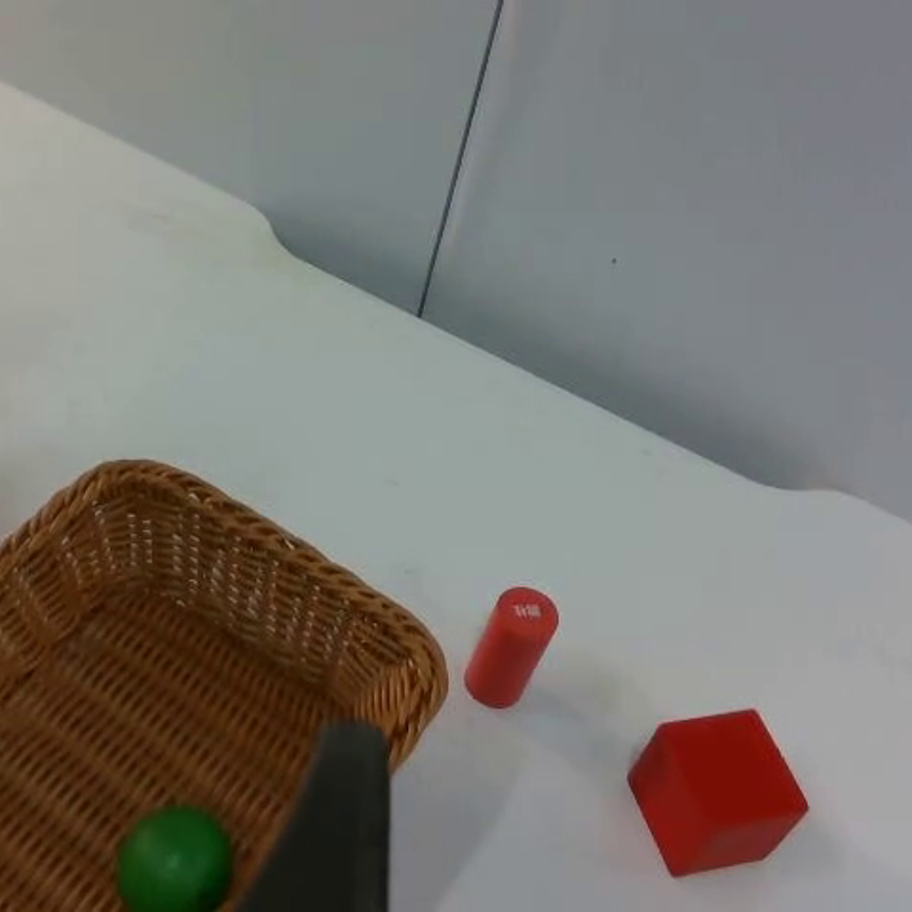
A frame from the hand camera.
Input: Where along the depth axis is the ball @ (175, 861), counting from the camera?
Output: 43.4 cm
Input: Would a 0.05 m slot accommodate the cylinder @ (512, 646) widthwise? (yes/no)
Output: yes
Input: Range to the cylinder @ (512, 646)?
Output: 53.0 cm
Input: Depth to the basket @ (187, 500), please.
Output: 54.0 cm
